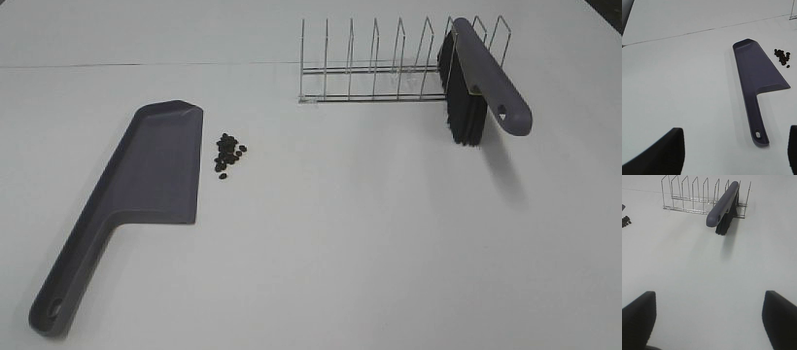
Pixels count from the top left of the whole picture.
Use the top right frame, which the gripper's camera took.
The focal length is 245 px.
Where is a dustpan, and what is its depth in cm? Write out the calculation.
Location: (757, 77)
Opposite edges: (743, 95), (789, 85)
Size in pixels = sqrt((789 - 743)^2 + (95 - 85)^2) = 47 px
True size ≈ 9.0 cm
Distance = focal length * true size / size in pixels = 245 * 9.0 / 47 = 46.9 cm
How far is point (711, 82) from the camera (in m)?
0.484
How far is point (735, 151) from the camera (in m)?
0.373
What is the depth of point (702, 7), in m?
0.718
